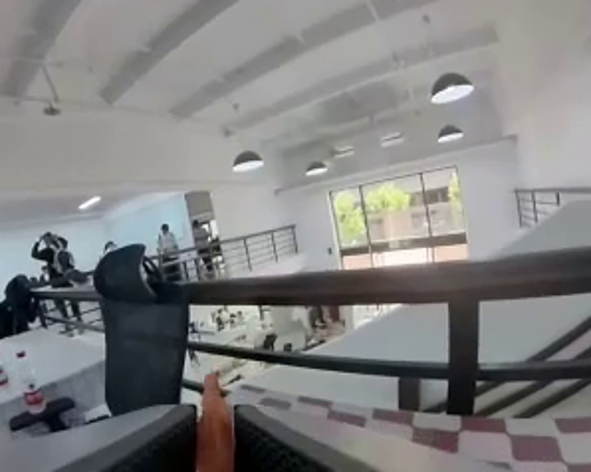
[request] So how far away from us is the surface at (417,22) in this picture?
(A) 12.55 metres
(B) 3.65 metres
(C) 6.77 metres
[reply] B
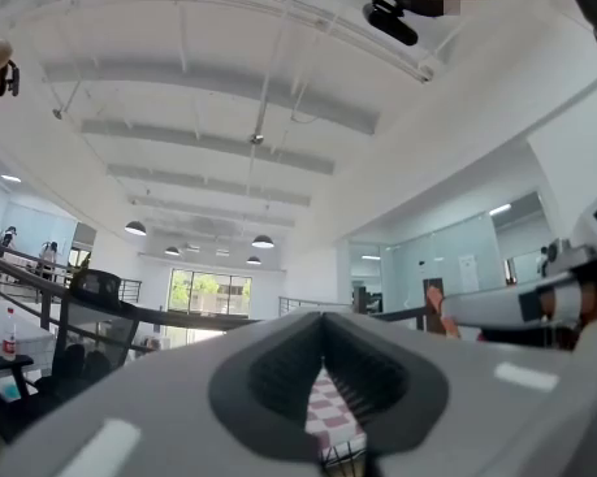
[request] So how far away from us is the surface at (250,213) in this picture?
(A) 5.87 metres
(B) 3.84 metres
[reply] A
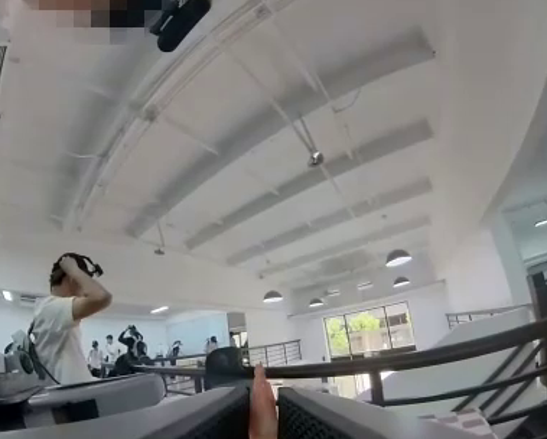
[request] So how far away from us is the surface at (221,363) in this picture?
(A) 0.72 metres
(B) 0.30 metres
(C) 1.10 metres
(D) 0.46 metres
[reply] C
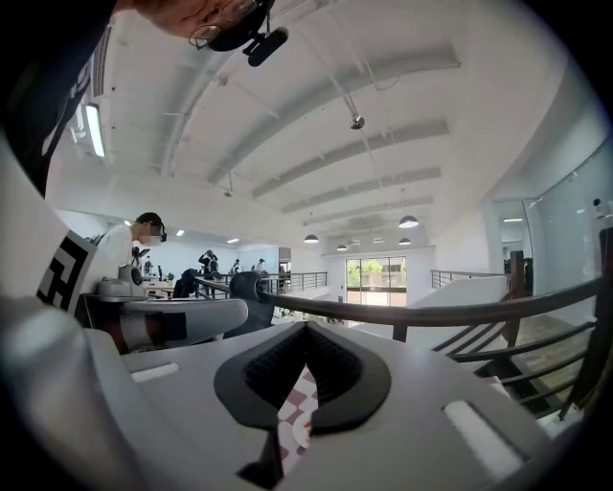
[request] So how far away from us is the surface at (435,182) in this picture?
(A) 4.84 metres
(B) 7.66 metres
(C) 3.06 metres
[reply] C
